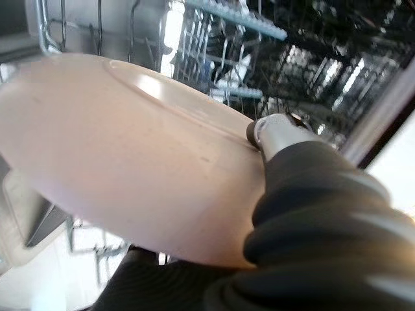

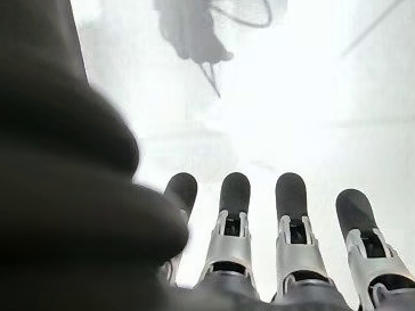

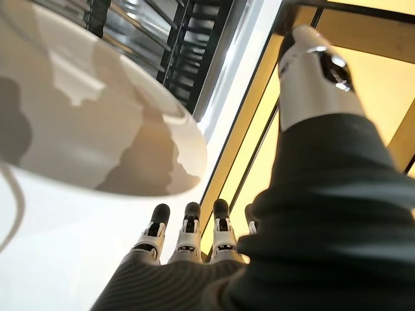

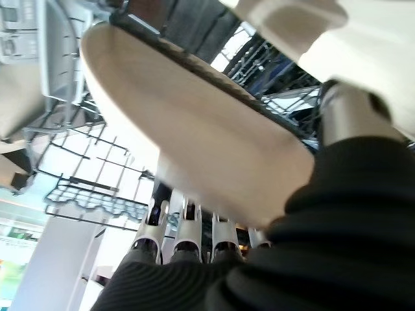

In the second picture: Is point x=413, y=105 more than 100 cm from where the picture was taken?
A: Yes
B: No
B
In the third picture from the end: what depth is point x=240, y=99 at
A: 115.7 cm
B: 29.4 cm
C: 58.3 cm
C
